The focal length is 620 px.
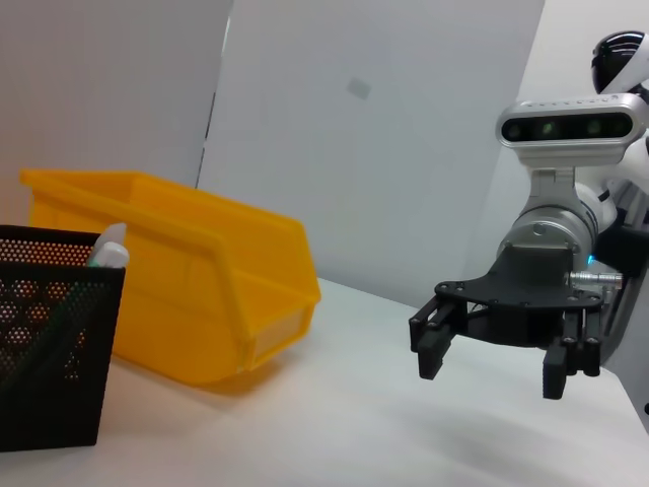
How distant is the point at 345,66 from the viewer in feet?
2.75

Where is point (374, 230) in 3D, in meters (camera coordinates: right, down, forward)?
(0.080, -0.022, 0.869)

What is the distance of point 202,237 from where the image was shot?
424 millimetres

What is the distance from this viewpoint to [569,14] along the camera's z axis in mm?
2348

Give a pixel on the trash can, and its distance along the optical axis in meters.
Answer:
[203, 295], 0.435 meters

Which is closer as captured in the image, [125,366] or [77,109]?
[125,366]

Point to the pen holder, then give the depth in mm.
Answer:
(47, 356), 337 mm

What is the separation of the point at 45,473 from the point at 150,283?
0.15m

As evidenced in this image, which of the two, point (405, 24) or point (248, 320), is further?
point (405, 24)

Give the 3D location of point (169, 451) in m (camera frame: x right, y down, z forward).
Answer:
(-0.090, 0.125, 0.379)

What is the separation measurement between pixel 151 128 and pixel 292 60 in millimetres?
226

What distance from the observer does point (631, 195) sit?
6.116 ft

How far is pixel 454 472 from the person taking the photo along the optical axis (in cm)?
43.4

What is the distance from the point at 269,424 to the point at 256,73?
1.847 feet

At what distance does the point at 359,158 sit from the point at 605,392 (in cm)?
41.8

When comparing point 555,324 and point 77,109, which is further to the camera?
point 77,109

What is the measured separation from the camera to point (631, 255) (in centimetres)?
186.6

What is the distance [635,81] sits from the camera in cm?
189.6

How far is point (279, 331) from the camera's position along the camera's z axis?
1.580 ft
